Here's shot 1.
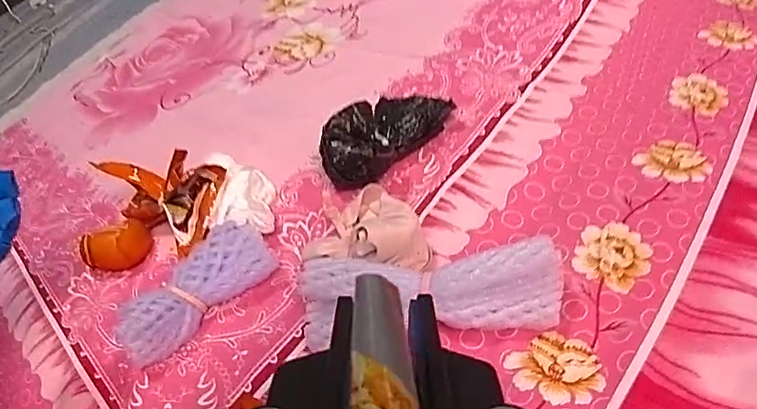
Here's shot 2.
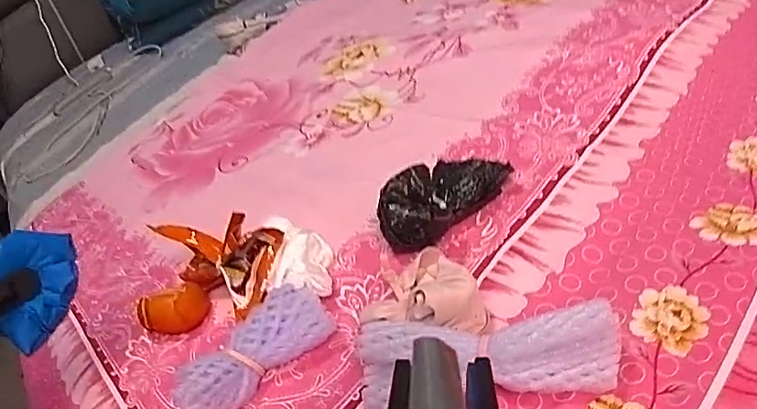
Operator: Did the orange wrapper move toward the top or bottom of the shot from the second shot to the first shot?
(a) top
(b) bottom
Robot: a
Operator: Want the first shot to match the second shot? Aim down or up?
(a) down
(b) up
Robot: b
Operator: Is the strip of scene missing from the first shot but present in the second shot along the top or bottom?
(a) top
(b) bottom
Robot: a
